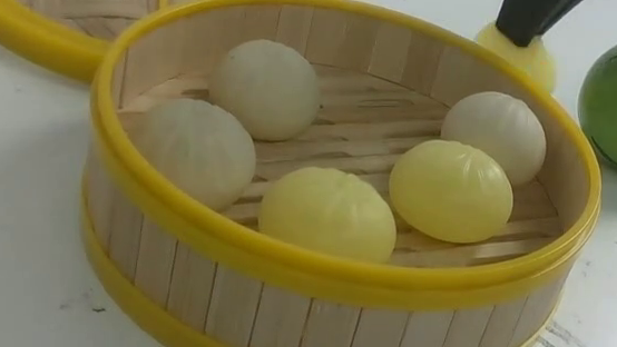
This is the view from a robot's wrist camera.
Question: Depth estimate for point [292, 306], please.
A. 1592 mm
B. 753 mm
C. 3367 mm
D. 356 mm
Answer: D. 356 mm

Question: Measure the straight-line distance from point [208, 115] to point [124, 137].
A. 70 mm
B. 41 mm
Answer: B. 41 mm

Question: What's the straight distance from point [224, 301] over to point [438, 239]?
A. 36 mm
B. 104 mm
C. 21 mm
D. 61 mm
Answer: B. 104 mm

